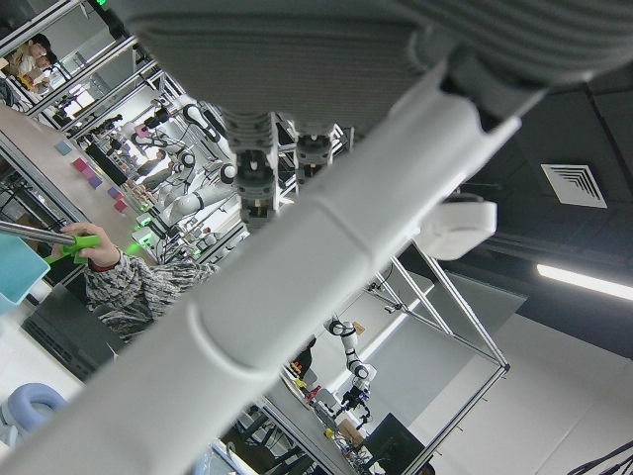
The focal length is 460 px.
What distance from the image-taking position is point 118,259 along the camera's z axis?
1166mm

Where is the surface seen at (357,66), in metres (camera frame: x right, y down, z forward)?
(0.009, -0.038, 0.102)

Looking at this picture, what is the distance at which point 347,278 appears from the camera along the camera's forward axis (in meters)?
0.084

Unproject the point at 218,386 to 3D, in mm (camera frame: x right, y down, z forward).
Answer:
(-16, 24, 73)

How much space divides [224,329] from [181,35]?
0.207 feet

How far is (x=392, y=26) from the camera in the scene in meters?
0.093

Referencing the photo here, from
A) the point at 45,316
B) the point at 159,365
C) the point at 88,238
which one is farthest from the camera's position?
the point at 88,238

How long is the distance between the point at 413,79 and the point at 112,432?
0.093 metres

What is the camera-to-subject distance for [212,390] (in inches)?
2.86

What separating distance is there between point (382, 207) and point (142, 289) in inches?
51.72

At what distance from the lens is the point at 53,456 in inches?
2.70

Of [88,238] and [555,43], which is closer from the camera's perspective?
[555,43]

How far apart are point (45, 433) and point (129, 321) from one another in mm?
1332

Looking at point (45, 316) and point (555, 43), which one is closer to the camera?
point (555, 43)

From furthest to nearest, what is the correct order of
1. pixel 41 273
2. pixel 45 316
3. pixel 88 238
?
pixel 88 238, pixel 45 316, pixel 41 273

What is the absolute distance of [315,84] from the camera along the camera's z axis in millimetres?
109

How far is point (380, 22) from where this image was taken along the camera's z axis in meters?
0.092

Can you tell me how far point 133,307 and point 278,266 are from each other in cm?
131.9

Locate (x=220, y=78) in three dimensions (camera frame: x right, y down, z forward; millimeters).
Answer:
(-24, -38, 111)

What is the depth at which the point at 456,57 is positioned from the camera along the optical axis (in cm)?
8.6

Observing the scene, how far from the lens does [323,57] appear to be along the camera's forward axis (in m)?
0.099

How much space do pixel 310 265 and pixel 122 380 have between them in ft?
0.116
